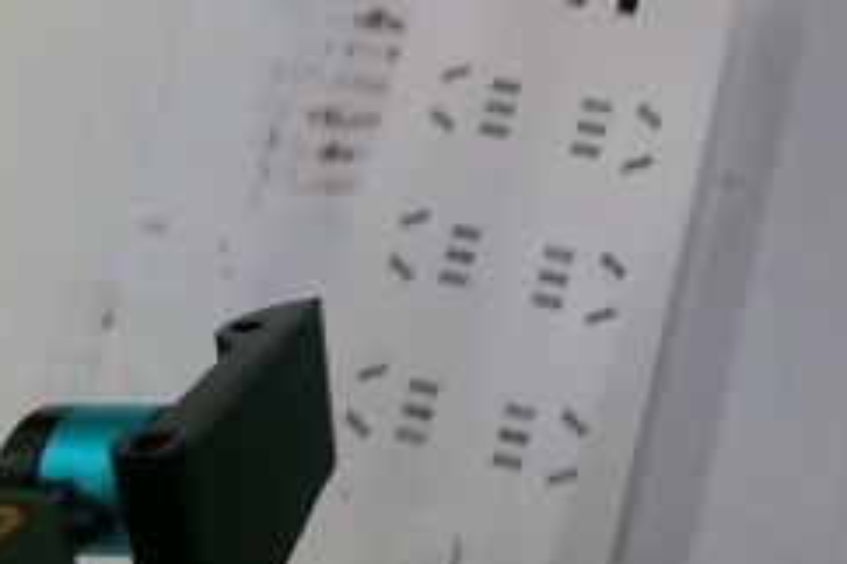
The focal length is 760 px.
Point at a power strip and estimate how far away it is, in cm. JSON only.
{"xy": [495, 310], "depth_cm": 19.7}
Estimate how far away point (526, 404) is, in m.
0.19
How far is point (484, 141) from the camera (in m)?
0.20
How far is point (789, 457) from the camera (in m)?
0.22
